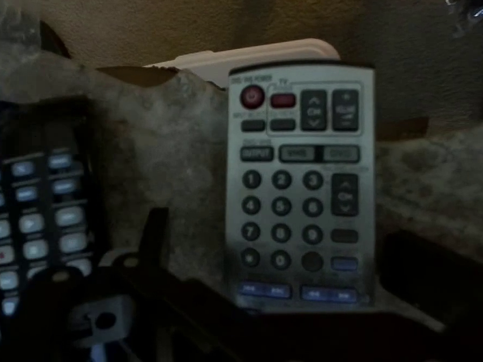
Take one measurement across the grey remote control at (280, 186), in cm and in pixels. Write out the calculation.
True span ≈ 4.9 cm
Edge pixels: (226, 186), (374, 186)
Apparent span = 374 - 226 = 148 px
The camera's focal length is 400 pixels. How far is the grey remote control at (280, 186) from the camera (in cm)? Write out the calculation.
Depth = focal length · true span / apparent span = 400 · 4.9 / 148 = 13.2 cm
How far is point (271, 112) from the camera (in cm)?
13.7
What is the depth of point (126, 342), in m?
0.113
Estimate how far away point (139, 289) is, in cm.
10.3
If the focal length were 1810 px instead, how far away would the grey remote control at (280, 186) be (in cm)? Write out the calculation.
Depth = focal length · true span / apparent span = 1810 · 4.9 / 148 = 59.9 cm
